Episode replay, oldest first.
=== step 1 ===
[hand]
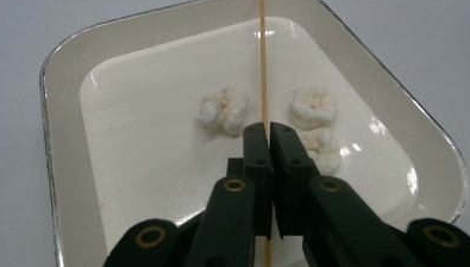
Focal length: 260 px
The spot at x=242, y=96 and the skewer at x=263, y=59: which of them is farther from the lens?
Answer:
the skewer at x=263, y=59
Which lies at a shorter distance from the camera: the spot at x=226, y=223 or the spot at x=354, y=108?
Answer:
the spot at x=226, y=223
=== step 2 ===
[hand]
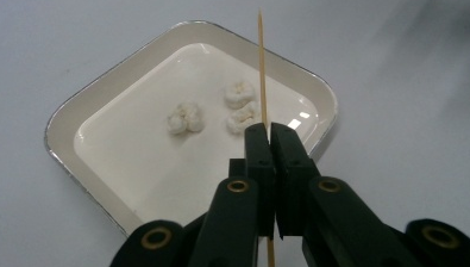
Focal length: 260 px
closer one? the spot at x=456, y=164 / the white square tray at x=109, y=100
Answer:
the spot at x=456, y=164
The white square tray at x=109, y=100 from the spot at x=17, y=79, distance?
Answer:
approximately 3.6 inches
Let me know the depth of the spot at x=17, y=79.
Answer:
approximately 8.6 inches
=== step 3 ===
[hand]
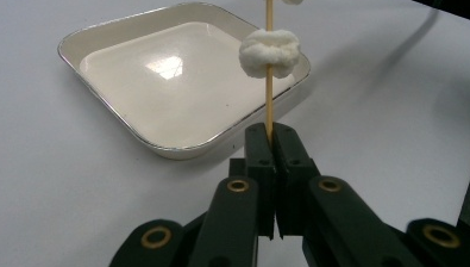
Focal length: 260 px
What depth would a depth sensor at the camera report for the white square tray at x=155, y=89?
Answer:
approximately 7.5 inches
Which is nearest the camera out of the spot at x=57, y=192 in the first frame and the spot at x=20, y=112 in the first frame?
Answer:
the spot at x=57, y=192 in the first frame
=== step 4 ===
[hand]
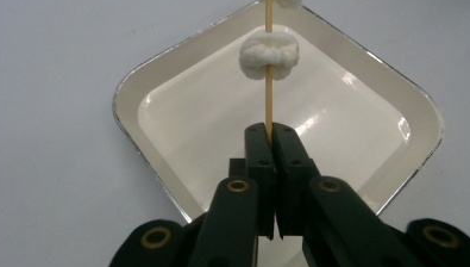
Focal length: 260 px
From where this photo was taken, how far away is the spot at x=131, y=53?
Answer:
approximately 7.5 inches
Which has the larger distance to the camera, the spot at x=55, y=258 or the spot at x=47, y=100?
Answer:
the spot at x=47, y=100
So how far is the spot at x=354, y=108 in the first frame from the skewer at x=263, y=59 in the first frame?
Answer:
approximately 2.2 inches
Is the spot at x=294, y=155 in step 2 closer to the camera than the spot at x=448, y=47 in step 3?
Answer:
yes
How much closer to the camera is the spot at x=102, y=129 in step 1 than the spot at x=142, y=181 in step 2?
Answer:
1.5 inches
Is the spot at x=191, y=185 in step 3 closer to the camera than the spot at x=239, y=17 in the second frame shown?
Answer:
yes
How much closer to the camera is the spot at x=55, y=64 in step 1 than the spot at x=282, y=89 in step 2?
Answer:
2.8 inches
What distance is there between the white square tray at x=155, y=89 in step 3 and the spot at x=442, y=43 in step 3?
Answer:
approximately 13.3 inches
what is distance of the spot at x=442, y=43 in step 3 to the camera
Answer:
approximately 11.9 inches
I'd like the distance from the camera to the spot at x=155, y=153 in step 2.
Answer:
approximately 6.8 inches
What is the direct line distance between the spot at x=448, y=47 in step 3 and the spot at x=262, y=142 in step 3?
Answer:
approximately 13.3 inches
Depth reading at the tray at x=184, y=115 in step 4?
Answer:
approximately 6.4 inches
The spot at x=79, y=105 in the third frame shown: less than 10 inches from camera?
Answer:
yes
